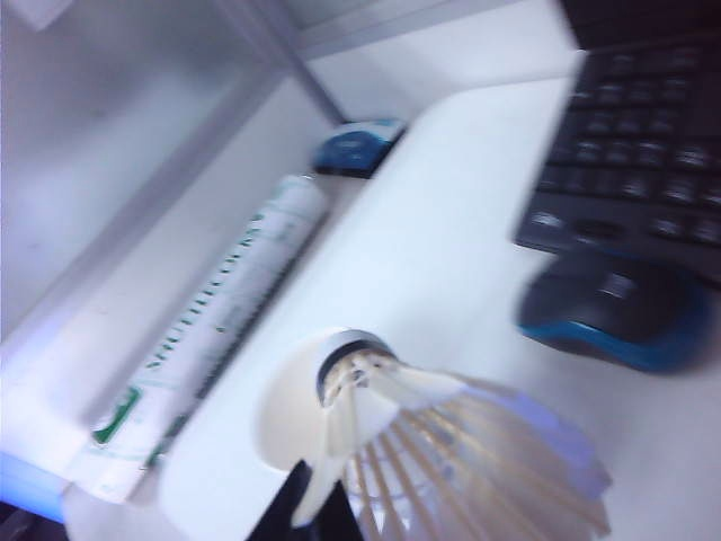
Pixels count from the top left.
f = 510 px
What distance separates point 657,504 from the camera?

21.2 cm

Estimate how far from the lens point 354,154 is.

64.6 cm

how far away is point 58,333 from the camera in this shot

56.4 cm

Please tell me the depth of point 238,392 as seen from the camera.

42.6 cm

